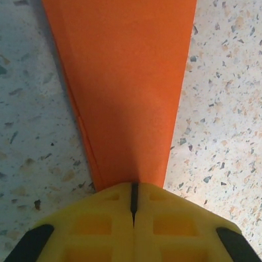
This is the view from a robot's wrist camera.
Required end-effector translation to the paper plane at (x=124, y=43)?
left: 0 cm, up: 5 cm, forward: 1 cm

